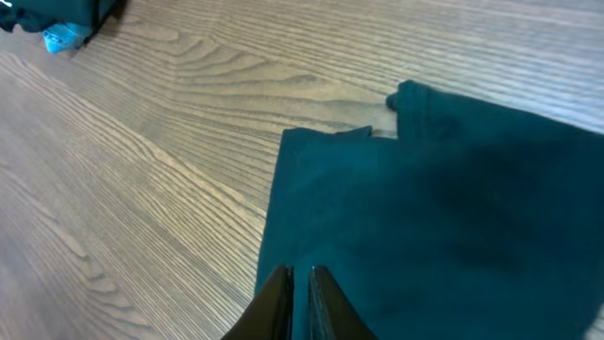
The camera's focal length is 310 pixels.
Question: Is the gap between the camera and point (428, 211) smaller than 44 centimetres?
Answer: yes

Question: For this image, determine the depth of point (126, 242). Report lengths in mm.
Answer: around 337 millimetres

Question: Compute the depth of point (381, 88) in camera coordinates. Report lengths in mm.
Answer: around 226 millimetres

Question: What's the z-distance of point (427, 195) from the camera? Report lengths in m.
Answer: around 0.186 metres

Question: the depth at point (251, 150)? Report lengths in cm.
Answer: around 27.3 centimetres

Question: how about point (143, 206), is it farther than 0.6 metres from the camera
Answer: no

